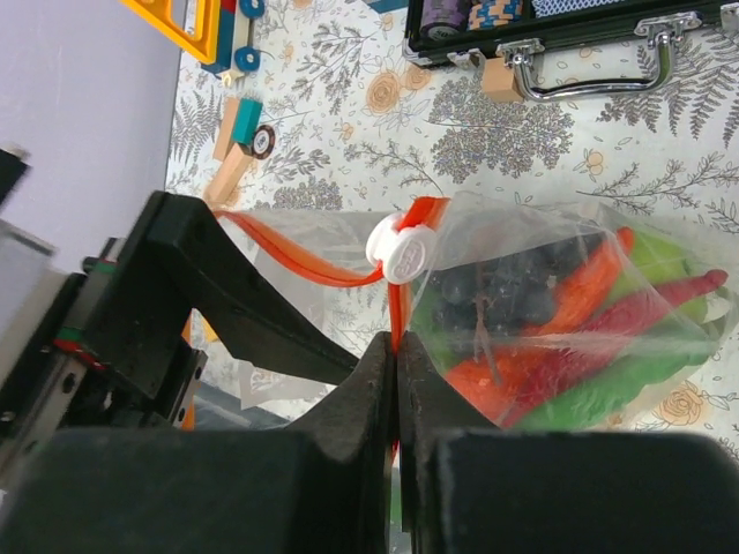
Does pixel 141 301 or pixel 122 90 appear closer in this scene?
pixel 141 301

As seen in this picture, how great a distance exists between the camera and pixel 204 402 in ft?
2.02

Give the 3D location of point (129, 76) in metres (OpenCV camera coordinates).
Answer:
(-0.348, -0.292, 0.748)

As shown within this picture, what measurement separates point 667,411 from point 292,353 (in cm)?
24.3

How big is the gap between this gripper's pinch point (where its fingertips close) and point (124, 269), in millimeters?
89

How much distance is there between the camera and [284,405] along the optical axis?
1.742 ft

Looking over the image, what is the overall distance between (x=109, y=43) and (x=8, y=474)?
746 mm

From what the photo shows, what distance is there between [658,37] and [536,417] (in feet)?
0.78

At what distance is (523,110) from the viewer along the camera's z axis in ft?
1.24

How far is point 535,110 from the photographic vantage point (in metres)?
0.37

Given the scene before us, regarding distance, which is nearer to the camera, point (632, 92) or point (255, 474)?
point (255, 474)

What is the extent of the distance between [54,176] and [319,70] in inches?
16.21

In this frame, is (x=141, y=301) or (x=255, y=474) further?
(x=141, y=301)

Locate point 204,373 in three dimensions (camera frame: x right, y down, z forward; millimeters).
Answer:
(-202, 119, 626)

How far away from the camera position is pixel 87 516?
0.03 m

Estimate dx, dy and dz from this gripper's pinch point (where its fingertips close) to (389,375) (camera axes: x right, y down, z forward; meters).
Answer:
(-0.004, 0.002, -0.038)

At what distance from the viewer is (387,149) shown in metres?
0.46

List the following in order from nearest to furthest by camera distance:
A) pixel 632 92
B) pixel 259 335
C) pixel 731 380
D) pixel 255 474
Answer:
pixel 255 474
pixel 259 335
pixel 731 380
pixel 632 92

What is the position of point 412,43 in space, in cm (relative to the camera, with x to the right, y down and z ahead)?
(3.5, -18.9, 40.2)

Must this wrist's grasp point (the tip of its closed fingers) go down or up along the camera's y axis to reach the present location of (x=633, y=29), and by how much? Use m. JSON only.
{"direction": "up", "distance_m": 0.176}

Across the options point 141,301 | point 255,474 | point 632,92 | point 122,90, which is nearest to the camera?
point 255,474

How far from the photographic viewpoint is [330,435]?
0.248 ft

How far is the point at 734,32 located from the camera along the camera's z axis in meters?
0.29

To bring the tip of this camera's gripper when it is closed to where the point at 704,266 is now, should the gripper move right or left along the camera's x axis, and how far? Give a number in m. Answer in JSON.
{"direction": "right", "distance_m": 0.197}

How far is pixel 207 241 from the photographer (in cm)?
18.0

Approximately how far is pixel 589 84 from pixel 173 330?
307mm

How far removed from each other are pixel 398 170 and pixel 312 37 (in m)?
0.20
